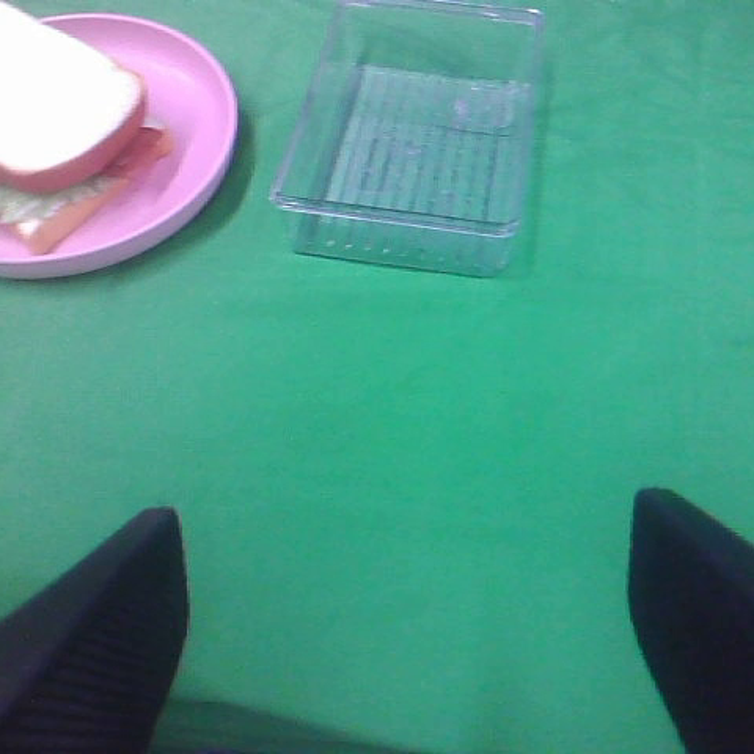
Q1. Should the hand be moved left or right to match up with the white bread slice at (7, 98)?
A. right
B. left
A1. B

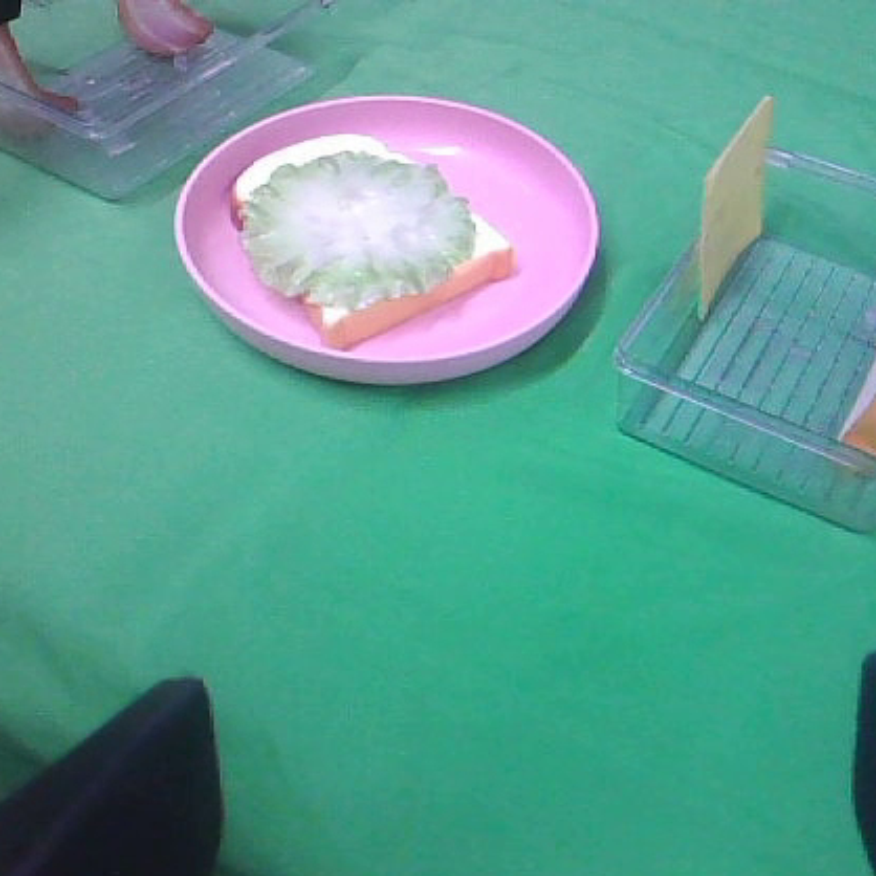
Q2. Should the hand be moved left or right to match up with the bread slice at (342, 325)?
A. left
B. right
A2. A

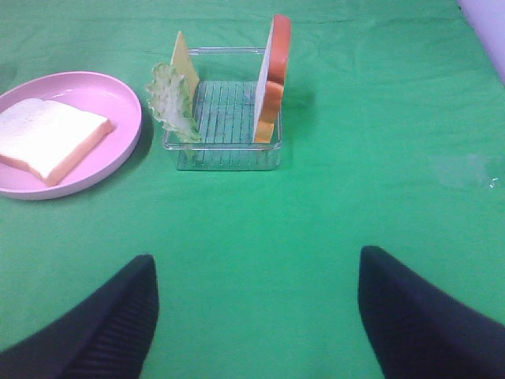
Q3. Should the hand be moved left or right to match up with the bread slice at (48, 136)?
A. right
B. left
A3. B

